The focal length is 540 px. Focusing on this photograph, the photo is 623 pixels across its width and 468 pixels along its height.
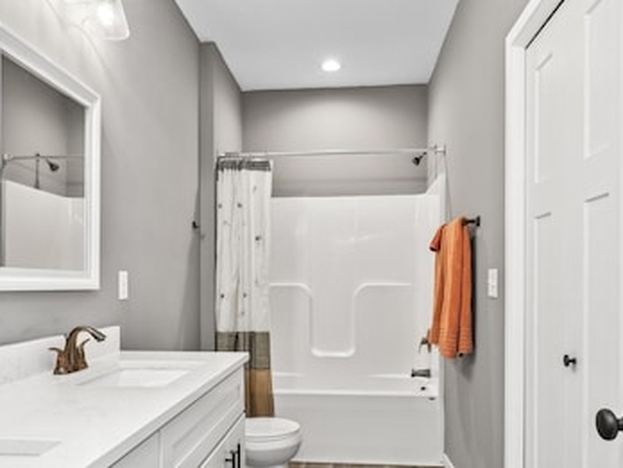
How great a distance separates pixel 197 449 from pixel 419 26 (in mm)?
2695

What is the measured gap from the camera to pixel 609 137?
1320 millimetres

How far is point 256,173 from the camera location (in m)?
3.27

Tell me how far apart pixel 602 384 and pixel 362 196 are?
9.31ft

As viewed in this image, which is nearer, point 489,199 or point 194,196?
point 489,199

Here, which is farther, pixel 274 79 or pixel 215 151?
pixel 274 79

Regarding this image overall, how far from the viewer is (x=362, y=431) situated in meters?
3.13

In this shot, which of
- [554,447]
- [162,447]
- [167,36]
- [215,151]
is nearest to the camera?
[162,447]

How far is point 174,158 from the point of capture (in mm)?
2790

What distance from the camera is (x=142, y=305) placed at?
2.28 meters

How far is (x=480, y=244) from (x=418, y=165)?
5.81 ft

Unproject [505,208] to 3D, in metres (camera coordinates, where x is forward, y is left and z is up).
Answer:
(1.97, -0.70, 0.08)

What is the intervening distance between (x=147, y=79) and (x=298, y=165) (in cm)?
183

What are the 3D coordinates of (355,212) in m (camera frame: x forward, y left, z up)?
(3.93, -0.31, 0.14)

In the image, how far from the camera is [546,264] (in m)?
1.69

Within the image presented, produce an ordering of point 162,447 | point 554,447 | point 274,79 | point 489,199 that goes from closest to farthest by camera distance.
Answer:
1. point 162,447
2. point 554,447
3. point 489,199
4. point 274,79

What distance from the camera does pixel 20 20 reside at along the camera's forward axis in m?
1.50

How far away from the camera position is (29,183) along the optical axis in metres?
1.52

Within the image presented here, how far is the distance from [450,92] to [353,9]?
0.70 metres

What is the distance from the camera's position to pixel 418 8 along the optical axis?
3.00 m

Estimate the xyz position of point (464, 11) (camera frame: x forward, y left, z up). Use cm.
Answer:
(279, -75, 107)

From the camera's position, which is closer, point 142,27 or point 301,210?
point 142,27

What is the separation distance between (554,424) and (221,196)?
2.24 meters
